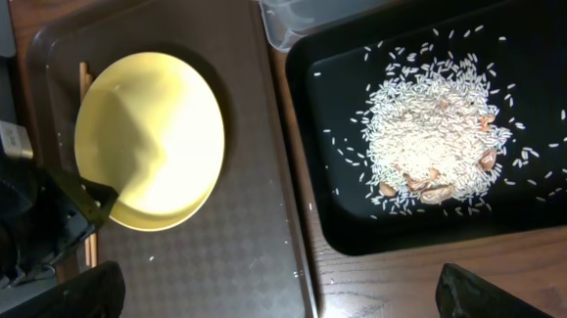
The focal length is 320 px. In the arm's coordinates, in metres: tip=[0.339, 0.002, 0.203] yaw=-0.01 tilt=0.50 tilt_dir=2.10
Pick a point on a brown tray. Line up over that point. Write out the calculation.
Brown tray: pixel (216, 272)
Where the gripper would land: (338, 211)
Offset right in the picture ≈ -0.125 m
Offset up in the picture ≈ -0.069 m
Picture right, in the arm's axes = (cos(yaw), sin(yaw)) = (cos(-0.01), sin(-0.01)) = (1.000, -0.010)
Picture up, in the arm's axes = (-sin(yaw), cos(yaw)) = (0.010, 1.000)
Move = offset right × picture right + offset up × picture up = -0.125 × (1.000, -0.010) + (-0.069) × (0.010, 1.000) = (-0.126, -0.068) m
Target = tip + move = (0.339, 0.002) + (-0.126, -0.068) = (0.213, -0.066) m
Length of the move = √((-0.126)² + (-0.068)²) = 0.143 m
Already lined up (within 0.02 m)? 0.143 ≥ 0.02, so no
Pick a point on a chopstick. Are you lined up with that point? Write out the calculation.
Chopstick: pixel (86, 78)
Where the gripper would land: (338, 211)
Offset right in the picture ≈ -0.287 m
Offset up in the picture ≈ 0.145 m
Picture right, in the arm's axes = (cos(yaw), sin(yaw)) = (cos(-0.01), sin(-0.01)) = (1.000, -0.010)
Picture up, in the arm's axes = (-sin(yaw), cos(yaw)) = (0.010, 1.000)
Move = offset right × picture right + offset up × picture up = -0.287 × (1.000, -0.010) + 0.145 × (0.010, 1.000) = (-0.286, 0.148) m
Target = tip + move = (0.339, 0.002) + (-0.286, 0.148) = (0.053, 0.150) m
Length of the move = √((-0.286)² + 0.148²) = 0.322 m
Lined up (within 0.02 m)? 0.322 ≥ 0.02, so no
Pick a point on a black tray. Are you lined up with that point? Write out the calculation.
Black tray: pixel (539, 59)
Where the gripper would land: (338, 211)
Offset right in the picture ≈ 0.158 m
Offset up in the picture ≈ 0.127 m
Picture right, in the arm's axes = (cos(yaw), sin(yaw)) = (cos(-0.01), sin(-0.01)) = (1.000, -0.010)
Picture up, in the arm's axes = (-sin(yaw), cos(yaw)) = (0.010, 1.000)
Move = offset right × picture right + offset up × picture up = 0.158 × (1.000, -0.010) + 0.127 × (0.010, 1.000) = (0.159, 0.125) m
Target = tip + move = (0.339, 0.002) + (0.159, 0.125) = (0.498, 0.127) m
Length of the move = √(0.159² + 0.125²) = 0.202 m
Lined up (within 0.02 m)? 0.202 ≥ 0.02, so no
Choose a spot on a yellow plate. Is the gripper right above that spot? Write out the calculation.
Yellow plate: pixel (149, 132)
Where the gripper would land: (338, 211)
Offset right in the picture ≈ -0.206 m
Offset up in the picture ≈ 0.080 m
Picture right, in the arm's axes = (cos(yaw), sin(yaw)) = (cos(-0.01), sin(-0.01)) = (1.000, -0.010)
Picture up, in the arm's axes = (-sin(yaw), cos(yaw)) = (0.010, 1.000)
Move = offset right × picture right + offset up × picture up = -0.206 × (1.000, -0.010) + 0.080 × (0.010, 1.000) = (-0.205, 0.082) m
Target = tip + move = (0.339, 0.002) + (-0.205, 0.082) = (0.134, 0.084) m
Length of the move = √((-0.205)² + 0.082²) = 0.221 m
Lined up (within 0.02 m)? 0.221 ≥ 0.02, so no
